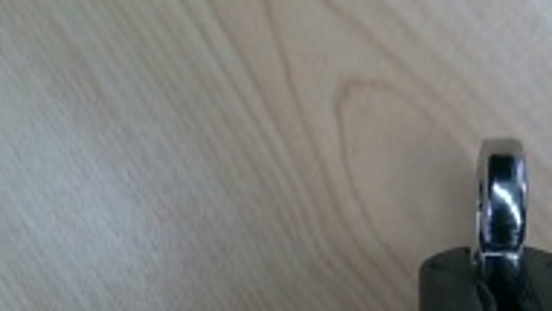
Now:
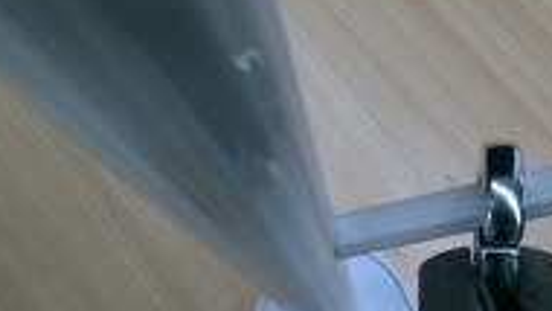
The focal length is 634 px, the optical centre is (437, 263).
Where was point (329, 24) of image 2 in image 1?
out of view
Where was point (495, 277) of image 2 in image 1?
on the gripper
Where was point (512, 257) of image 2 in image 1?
on the gripper
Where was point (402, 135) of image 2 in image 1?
out of view
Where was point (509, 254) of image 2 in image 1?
on the gripper
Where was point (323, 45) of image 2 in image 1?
out of view
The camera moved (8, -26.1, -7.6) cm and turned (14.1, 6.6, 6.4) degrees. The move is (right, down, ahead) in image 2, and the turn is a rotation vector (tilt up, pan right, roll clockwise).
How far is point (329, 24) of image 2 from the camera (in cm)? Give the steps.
Match in image 1: out of view, so can't triangulate
Depth by eye ≈ 27.1 cm
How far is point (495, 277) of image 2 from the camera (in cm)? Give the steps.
Match in image 1: it moves with the camera, so can't triangulate
Depth by eye ≈ 10.8 cm
